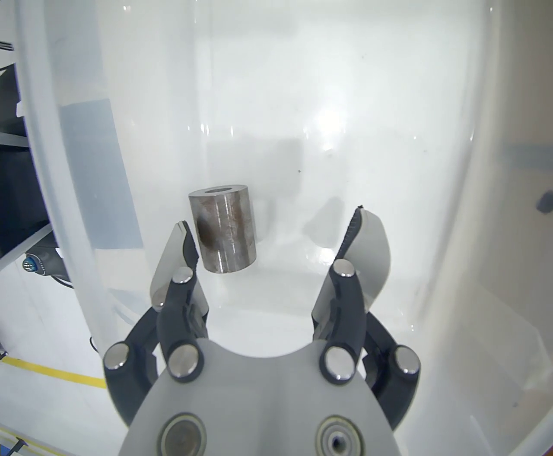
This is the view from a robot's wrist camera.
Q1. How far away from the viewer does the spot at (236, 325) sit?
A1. 19.0 cm

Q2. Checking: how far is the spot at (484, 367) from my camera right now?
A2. 12.6 cm

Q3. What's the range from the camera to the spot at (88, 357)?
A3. 89.1 cm

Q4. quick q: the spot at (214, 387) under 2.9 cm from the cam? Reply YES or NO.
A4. NO

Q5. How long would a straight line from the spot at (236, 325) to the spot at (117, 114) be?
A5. 19.8 cm

